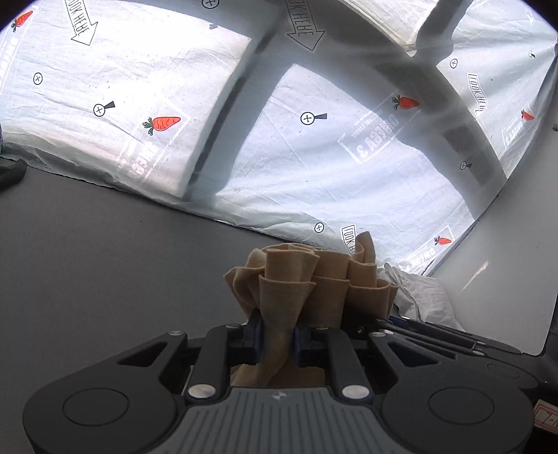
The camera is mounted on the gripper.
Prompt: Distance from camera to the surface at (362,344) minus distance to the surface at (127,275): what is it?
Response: roughly -228 mm

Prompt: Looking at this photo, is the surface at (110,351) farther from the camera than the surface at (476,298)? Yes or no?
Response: no

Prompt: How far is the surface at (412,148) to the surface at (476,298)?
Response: roughly 552 mm

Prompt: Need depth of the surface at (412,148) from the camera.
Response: roughly 513 mm

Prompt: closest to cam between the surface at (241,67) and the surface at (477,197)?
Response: the surface at (241,67)

